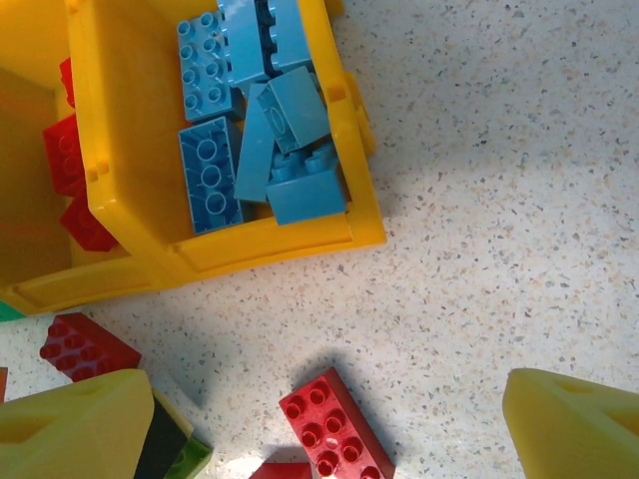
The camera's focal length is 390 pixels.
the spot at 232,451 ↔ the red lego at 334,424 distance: 3.2 in
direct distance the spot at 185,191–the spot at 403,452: 7.4 in
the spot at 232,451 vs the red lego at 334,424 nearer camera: the red lego at 334,424
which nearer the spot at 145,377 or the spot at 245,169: the spot at 145,377
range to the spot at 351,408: 8.2 in
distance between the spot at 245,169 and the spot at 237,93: 2.2 in
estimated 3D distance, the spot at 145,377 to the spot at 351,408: 5.6 in
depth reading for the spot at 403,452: 8.2 in
